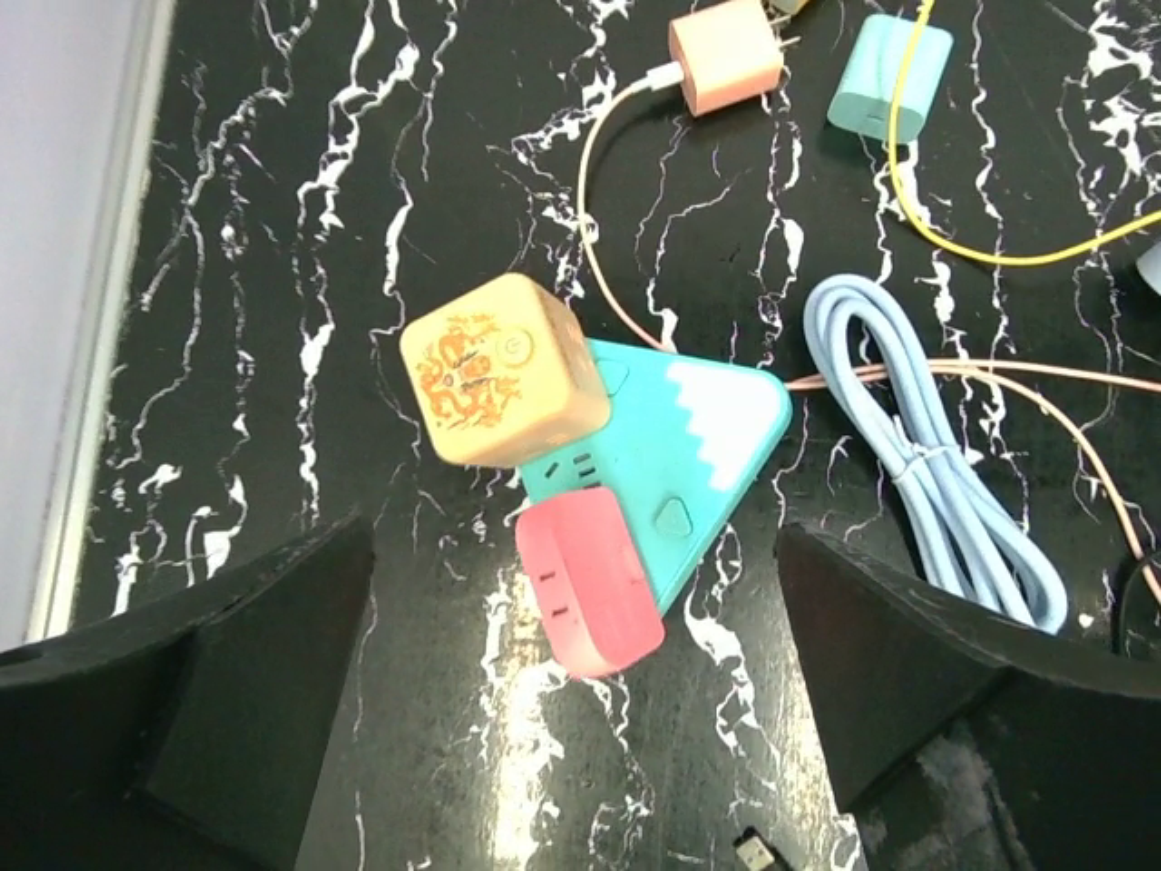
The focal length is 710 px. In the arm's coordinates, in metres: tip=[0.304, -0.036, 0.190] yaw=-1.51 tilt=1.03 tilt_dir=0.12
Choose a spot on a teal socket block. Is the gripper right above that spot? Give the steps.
Teal socket block: pixel (860, 107)
Where the gripper would land: (609, 545)
Error right in the image ≈ 0.113 m
Error up in the image ≈ 0.201 m
Image right, in the arm's axes = (cos(yaw), sin(yaw)) = (cos(-1.51), sin(-1.51)) = (0.061, -0.998)
Image up, in the arm's axes = (-sin(yaw), cos(yaw)) = (0.998, 0.061)
Move = error right * image right + error up * image up = 0.113 * (0.061, -0.998) + 0.201 * (0.998, 0.061) = (0.207, -0.101) m
New position = tip + move = (0.304, -0.036) + (0.207, -0.101) = (0.511, -0.137) m
Length of the move = sqrt(0.207^2 + (-0.101)^2) = 0.230 m
Lined up (within 0.02 m)? 0.230 >= 0.02, so no
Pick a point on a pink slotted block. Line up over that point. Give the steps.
Pink slotted block: pixel (603, 625)
Where the gripper would land: (609, 545)
Error right in the image ≈ -0.002 m
Error up in the image ≈ -0.028 m
Image right, in the arm's axes = (cos(yaw), sin(yaw)) = (cos(-1.51), sin(-1.51)) = (0.061, -0.998)
Image up, in the arm's axes = (-sin(yaw), cos(yaw)) = (0.998, 0.061)
Move = error right * image right + error up * image up = -0.002 * (0.061, -0.998) + (-0.028) * (0.998, 0.061) = (-0.028, 0.000) m
New position = tip + move = (0.304, -0.036) + (-0.028, 0.000) = (0.276, -0.036) m
Length of the move = sqrt((-0.028)^2 + 0.000^2) = 0.028 m
Lined up before the move (within 0.02 m)? 0.028 >= 0.02, so no
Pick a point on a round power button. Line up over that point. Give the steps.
Round power button: pixel (514, 345)
Where the gripper would land: (609, 545)
Error right in the image ≈ -0.032 m
Error up in the image ≈ 0.068 m
Image right, in the arm's axes = (cos(yaw), sin(yaw)) = (cos(-1.51), sin(-1.51)) = (0.061, -0.998)
Image up, in the arm's axes = (-sin(yaw), cos(yaw)) = (0.998, 0.061)
Move = error right * image right + error up * image up = -0.032 * (0.061, -0.998) + 0.068 * (0.998, 0.061) = (0.066, 0.036) m
New position = tip + move = (0.304, -0.036) + (0.066, 0.036) = (0.370, 0.000) m
Length of the move = sqrt(0.066^2 + 0.036^2) = 0.075 m
Lined up before the move (within 0.02 m)? 0.075 >= 0.02, so no
